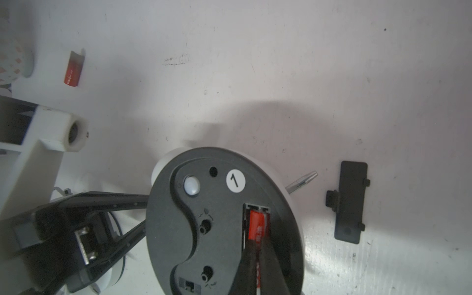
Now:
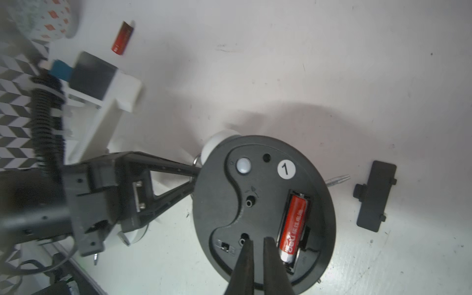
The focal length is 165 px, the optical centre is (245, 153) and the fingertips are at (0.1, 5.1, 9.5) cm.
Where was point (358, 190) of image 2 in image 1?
[330, 198]
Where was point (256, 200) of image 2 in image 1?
[211, 224]
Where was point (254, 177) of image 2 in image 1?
[205, 197]
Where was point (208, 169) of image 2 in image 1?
[154, 198]
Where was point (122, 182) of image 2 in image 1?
[57, 235]
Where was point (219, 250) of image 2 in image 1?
[184, 292]
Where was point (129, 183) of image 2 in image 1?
[70, 232]
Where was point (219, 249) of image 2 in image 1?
[183, 290]
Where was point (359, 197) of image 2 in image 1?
[332, 206]
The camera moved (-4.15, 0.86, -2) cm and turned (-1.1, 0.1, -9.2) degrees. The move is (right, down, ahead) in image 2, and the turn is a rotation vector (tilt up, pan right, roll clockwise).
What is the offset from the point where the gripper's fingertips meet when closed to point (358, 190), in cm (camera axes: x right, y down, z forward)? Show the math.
Same point in image 1: (330, 198)
Lens distortion: small
Without the rotation = (330, 198) rotated by (1.1, -0.1, 9.2) degrees = (321, 207)
Disparity in x = 321 - 358 = -37 px
Pixels from centre = 321 - 245 = 76 px
Depth = (focal length · move right - pixels from centre · move ahead) / disparity = (165 · (-4.15) - 76 · (-2)) / (-37) = (-684.75 - (-152)) / (-37) = -532.75 / (-37) = 14.4 cm
Right of the camera ≈ 9.8 cm
Down from the camera ≈ 3.0 cm
Offset = (right, down, depth) - fingertips = (9.8, 3.0, 14.4) - (0.1, 5.1, 9.5) = (9.7, -2.1, 4.9) cm
Between the fingers? no
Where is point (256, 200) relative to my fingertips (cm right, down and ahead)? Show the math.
Same point in image 1: (211, 224)
Lens distortion: small
Without the rotation = (211, 224) rotated by (1.1, -0.1, 9.2) degrees = (200, 214)
Disparity in x = 200 - 256 = -56 px
Pixels from centre = 200 - 245 = -45 px
Depth = (focal length · move right - pixels from centre · move ahead) / disparity = (165 · (-4.15) - (-45) · (-2)) / (-56) = (-684.75 - 90) / (-56) = -774.75 / (-56) = 13.8 cm
Right of the camera ≈ 0.9 cm
Down from the camera ≈ 3.7 cm
Offset = (right, down, depth) - fingertips = (0.9, 3.7, 13.8) - (0.1, 5.1, 9.5) = (0.8, -1.4, 4.3) cm
Between the fingers? no
